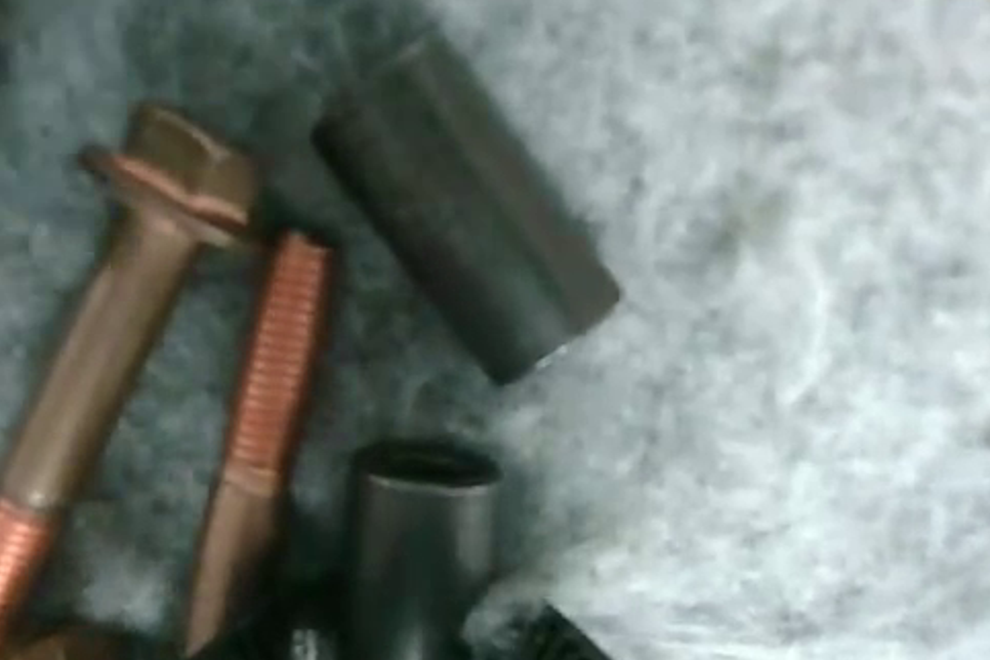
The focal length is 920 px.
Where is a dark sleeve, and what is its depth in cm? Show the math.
Location: (417, 544)
Edges: (331, 588), (471, 610)
Apparent size = √((471 − 331)² + (610 − 588)²) = 142 px
True size ≈ 1.7 cm
Depth = focal length × true size ÷ apparent size = 920 × 1.7 ÷ 142 = 11.0 cm
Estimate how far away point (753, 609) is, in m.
0.122
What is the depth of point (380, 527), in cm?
10.4
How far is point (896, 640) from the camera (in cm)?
12.3
